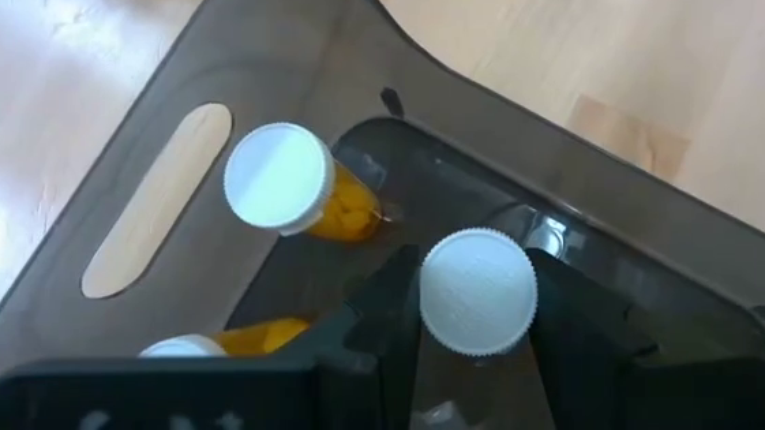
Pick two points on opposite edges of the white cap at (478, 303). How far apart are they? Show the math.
Physical size ≈ 2.8 cm
Opposite edges: (478, 228), (478, 355)
Size in pixels = 355 − 228 = 127 px
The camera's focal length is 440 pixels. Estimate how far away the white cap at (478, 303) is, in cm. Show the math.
Distance from the camera = focal length × physical size / size in pixels = 440 × 2.8 / 127 = 9.7 cm
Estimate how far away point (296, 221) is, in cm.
10.7
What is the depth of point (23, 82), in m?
0.197
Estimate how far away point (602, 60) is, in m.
0.172
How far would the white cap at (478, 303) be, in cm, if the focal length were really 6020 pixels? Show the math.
Distance from the camera = focal length × physical size / size in pixels = 6020 × 2.8 / 127 = 132.7 cm
